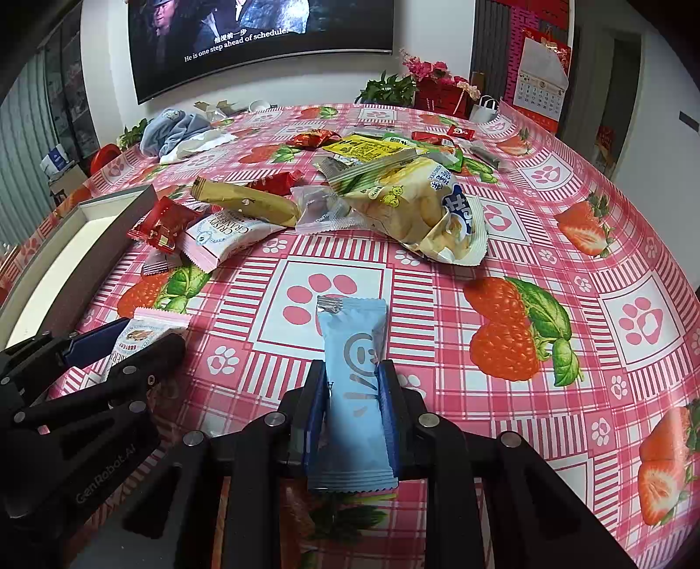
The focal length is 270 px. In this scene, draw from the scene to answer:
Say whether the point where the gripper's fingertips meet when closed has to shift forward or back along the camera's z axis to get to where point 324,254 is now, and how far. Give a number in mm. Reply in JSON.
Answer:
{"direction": "forward", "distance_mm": 53}

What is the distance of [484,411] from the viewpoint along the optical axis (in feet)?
0.373

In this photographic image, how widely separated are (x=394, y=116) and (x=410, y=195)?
0.432 metres

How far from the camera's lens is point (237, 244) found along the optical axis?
17.3 centimetres

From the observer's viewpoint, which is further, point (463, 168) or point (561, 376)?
point (463, 168)

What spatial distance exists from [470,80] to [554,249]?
153.3cm

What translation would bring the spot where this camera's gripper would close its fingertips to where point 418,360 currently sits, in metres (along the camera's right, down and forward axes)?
(0.032, -0.006, 0.004)

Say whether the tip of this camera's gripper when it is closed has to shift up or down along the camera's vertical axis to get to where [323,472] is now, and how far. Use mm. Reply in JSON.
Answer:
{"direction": "down", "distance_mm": 24}

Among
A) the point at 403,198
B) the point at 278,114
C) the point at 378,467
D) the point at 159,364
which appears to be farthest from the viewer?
the point at 278,114

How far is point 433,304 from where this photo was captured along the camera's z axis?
15.4 centimetres

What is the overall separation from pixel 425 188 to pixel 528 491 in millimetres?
157

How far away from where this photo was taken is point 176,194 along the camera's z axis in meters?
0.262

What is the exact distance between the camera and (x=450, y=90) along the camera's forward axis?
1.027 meters

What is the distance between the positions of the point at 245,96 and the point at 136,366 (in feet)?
6.185

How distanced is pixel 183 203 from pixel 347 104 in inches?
17.03

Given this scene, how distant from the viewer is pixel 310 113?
0.472 m

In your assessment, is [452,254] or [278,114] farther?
[278,114]

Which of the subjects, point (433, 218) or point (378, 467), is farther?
point (433, 218)

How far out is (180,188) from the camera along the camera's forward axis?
0.271m

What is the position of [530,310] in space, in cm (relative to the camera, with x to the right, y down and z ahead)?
(11.8, 0.7, 15.1)

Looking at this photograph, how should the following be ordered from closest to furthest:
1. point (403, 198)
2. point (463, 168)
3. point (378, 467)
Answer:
point (378, 467) < point (403, 198) < point (463, 168)

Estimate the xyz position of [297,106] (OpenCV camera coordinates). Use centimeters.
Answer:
(-12.6, -43.9, 49.1)

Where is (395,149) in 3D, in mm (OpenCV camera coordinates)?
(53, -187, 297)

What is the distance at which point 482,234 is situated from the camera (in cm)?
17.3

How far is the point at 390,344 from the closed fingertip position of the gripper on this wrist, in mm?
25

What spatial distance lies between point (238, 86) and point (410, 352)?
1929mm

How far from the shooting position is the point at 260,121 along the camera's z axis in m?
0.464
